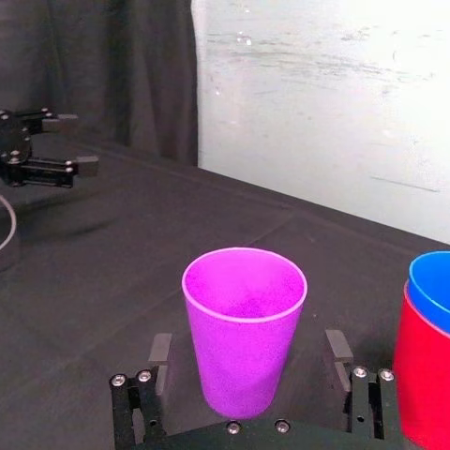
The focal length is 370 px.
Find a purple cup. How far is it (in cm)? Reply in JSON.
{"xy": [245, 327], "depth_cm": 16.4}
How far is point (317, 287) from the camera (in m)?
0.324
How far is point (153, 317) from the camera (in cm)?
28.5
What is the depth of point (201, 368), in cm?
20.4
